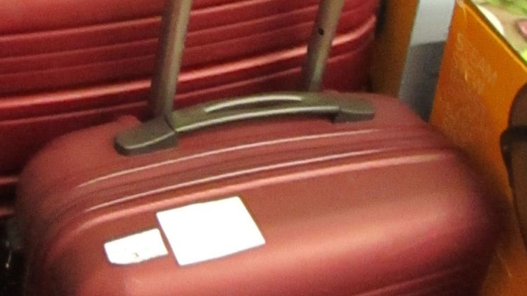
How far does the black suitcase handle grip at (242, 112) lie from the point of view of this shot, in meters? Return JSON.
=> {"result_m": 0.937}
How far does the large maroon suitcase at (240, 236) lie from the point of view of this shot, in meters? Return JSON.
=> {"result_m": 0.859}
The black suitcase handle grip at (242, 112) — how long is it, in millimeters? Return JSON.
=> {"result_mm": 191}
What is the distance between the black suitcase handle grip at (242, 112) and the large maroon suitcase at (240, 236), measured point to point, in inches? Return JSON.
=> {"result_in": 4.4}
